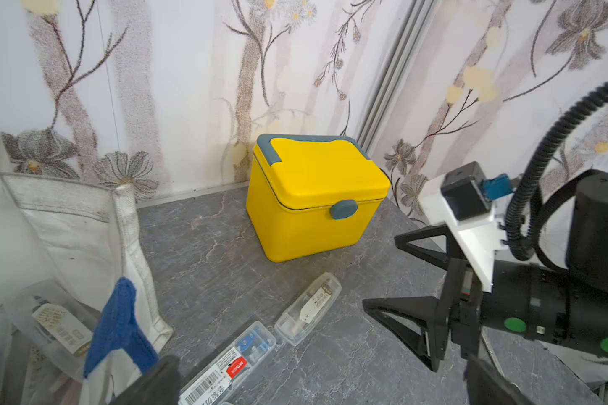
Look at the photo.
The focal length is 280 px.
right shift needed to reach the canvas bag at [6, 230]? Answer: No
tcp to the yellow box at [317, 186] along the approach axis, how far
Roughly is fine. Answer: Approx. 313 mm
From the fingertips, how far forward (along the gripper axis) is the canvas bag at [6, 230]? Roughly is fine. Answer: Approx. 149 mm
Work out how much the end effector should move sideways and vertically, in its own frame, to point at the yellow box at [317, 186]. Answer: Left by 7 mm; down by 67 mm
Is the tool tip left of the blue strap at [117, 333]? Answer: No
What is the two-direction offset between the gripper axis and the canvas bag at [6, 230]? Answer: Left by 275 mm; down by 37 mm
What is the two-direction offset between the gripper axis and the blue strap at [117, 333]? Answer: Left by 103 mm; down by 28 mm
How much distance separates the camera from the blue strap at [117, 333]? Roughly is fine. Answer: Approx. 141 mm
